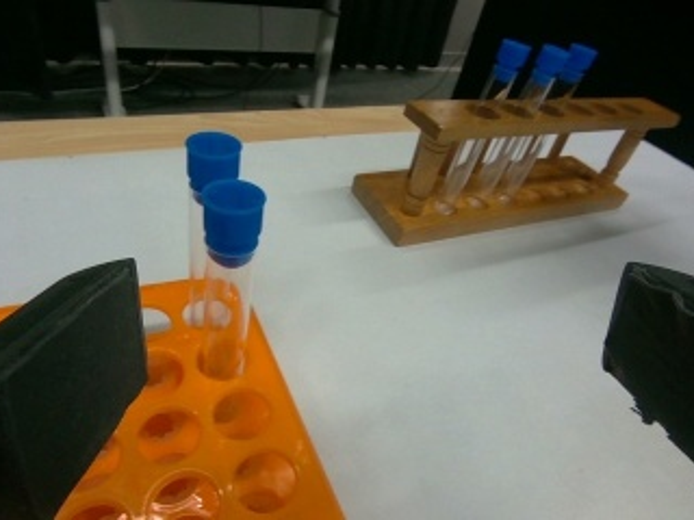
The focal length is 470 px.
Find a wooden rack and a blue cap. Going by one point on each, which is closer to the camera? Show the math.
Wooden rack: at (567, 189), depth: about 39.0 cm
Blue cap: at (213, 146), depth: about 14.0 cm
Compare the depths: 14.0 < 39.0
Closer: blue cap
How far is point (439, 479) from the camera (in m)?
0.20
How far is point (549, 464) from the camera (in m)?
0.21
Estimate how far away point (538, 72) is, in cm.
27.8
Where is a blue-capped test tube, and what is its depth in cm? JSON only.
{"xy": [512, 53], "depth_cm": 26.6}
